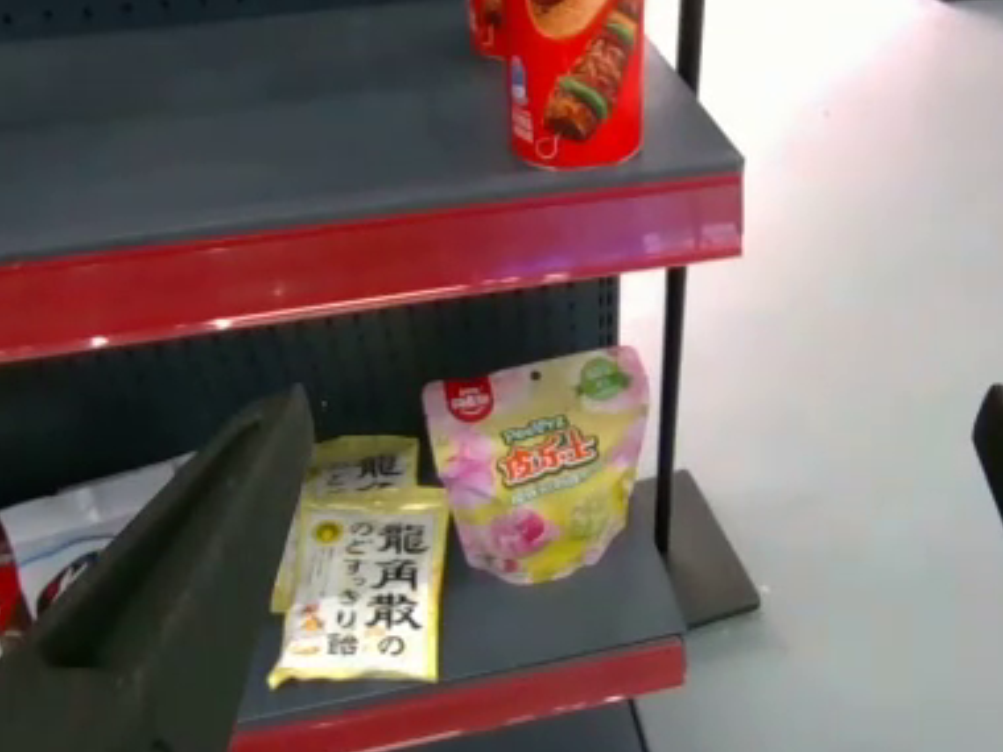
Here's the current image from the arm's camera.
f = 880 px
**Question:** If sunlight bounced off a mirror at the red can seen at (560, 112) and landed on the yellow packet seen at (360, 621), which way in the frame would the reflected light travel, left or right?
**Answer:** left

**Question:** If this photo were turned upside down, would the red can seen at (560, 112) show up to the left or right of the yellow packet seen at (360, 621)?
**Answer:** left

